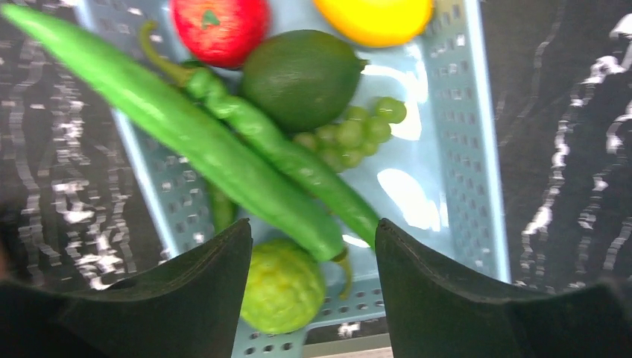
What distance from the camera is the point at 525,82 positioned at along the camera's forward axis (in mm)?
247

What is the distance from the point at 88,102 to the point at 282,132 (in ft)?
0.628

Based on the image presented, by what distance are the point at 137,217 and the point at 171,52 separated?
155mm

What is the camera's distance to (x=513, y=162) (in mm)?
263

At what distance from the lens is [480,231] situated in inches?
8.36

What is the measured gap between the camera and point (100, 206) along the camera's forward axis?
30.3cm

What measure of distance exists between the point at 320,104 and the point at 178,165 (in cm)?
11.2

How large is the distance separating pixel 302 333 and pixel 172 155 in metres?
0.167

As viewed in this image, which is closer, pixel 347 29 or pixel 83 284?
pixel 347 29

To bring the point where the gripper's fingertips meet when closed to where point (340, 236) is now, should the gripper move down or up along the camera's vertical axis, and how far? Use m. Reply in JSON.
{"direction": "down", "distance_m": 0.023}

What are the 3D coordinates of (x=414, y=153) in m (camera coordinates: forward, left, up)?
(0.265, -0.080, 0.024)

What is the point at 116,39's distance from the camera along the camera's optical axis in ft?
0.645

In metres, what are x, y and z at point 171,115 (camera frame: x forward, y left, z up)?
(0.186, 0.084, 0.038)

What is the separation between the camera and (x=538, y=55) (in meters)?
0.242

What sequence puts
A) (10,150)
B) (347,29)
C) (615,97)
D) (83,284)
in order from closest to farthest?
(347,29), (615,97), (10,150), (83,284)

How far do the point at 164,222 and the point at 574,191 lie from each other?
12.53 inches

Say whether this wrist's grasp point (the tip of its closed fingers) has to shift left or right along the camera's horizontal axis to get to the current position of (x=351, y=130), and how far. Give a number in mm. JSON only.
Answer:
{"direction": "right", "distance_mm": 26}

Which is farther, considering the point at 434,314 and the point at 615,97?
the point at 615,97

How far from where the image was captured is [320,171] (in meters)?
0.209

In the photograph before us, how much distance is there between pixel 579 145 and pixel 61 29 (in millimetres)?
356

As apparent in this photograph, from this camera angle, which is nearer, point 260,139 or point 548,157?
point 260,139

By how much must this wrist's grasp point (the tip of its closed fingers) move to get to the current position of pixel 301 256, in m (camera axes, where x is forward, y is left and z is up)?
(0.093, 0.009, -0.036)

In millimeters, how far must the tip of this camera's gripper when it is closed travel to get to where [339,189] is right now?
66

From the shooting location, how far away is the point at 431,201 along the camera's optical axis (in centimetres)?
27.4

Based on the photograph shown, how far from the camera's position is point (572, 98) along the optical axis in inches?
9.72

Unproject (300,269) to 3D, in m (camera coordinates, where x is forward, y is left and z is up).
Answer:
(0.236, 0.012, -0.064)

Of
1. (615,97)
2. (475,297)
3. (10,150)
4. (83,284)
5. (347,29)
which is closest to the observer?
(475,297)
